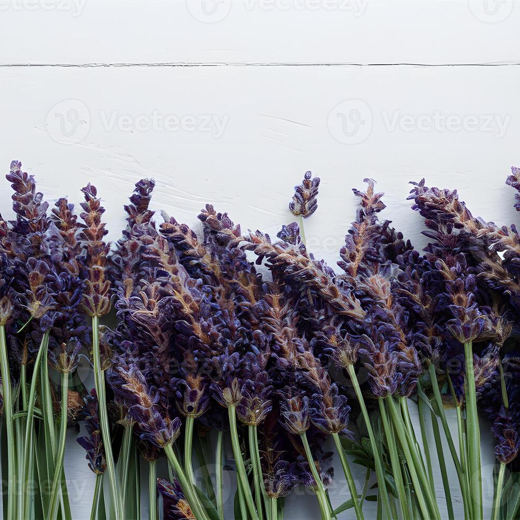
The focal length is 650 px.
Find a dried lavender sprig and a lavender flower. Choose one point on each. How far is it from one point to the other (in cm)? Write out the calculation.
Dried lavender sprig: pixel (305, 200), depth ≈ 27.6 cm
Lavender flower: pixel (94, 255), depth ≈ 25.4 cm
Offset in the image plane ≈ 8.9 cm
Depth offset = 27.6 - 25.4 = 2.2 cm
Distance = √(offset in the image plane² + depth offset²) = √(8.9² + 2.2²) = 9.2 cm
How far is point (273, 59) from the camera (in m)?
0.293
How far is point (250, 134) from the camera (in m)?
0.289
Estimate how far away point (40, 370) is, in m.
0.262
